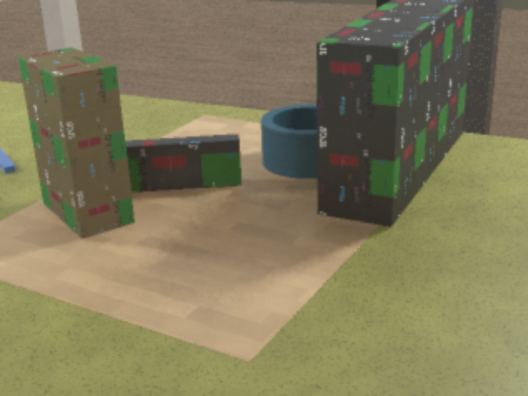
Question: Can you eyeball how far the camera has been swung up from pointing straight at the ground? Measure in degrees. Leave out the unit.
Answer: 66

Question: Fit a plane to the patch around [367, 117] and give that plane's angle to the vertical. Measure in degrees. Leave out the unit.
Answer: 0

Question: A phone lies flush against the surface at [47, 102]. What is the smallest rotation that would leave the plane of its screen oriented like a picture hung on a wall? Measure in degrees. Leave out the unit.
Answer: 0

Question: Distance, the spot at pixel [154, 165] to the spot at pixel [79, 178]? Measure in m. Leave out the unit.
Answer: 0.11

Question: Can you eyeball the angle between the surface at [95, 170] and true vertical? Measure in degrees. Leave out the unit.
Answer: 0

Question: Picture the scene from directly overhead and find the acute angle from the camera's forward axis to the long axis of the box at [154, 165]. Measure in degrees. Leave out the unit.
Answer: 87

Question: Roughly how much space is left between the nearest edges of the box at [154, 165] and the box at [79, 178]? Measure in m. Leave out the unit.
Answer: 0.02

